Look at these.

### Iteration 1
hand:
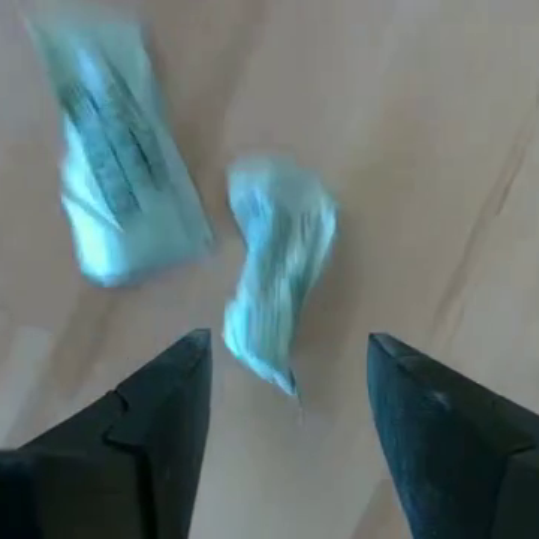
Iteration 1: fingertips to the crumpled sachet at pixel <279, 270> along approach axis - 0.6 inches

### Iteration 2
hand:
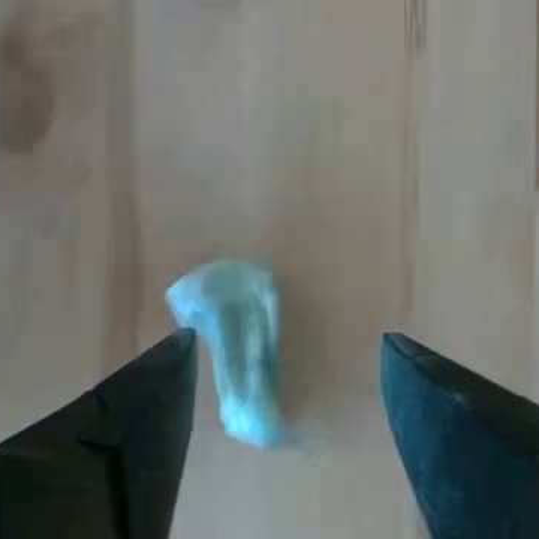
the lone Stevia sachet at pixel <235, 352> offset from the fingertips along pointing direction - 0.5 inches

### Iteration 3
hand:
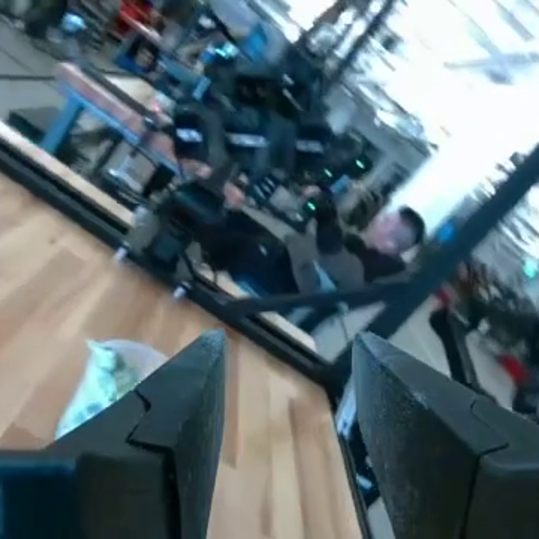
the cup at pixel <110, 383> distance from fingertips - 11.4 inches

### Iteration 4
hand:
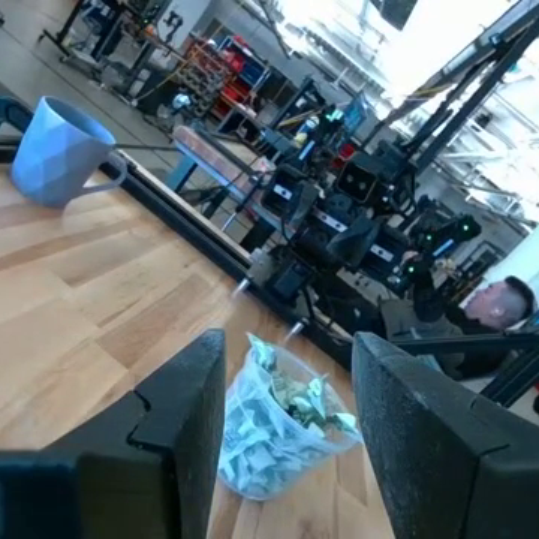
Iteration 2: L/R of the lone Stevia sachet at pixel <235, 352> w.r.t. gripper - left
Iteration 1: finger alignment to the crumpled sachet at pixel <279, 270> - left by 0.1 inches; up by 0.6 inches
